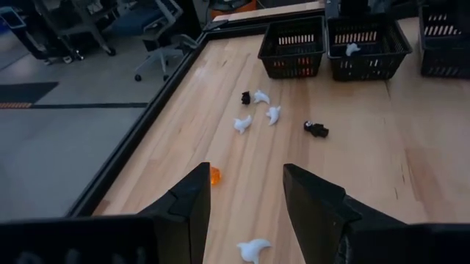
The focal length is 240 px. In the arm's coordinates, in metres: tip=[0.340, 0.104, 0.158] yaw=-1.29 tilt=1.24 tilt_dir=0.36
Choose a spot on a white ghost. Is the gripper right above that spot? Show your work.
White ghost: pixel (250, 248)
Going straight down, the gripper lands: below the image
Error right in the image ≈ -0.032 m
Error up in the image ≈ 0.037 m
Image right, in the arm's axes = (cos(yaw), sin(yaw)) = (cos(-1.29), sin(-1.29)) = (0.277, -0.961)
Image up, in the arm's axes = (-sin(yaw), cos(yaw)) = (0.961, 0.277)
Move = error right · image right + error up · image up = -0.032 · (0.277, -0.961) + 0.037 · (0.961, 0.277) = (0.027, 0.041) m
Target = tip + move = (0.340, 0.104) + (0.027, 0.041) = (0.367, 0.145) m
Distance to move = √(0.027² + 0.041²) = 0.049 m
Lined up (within 0.02 m)? 0.049 ≥ 0.02, so no
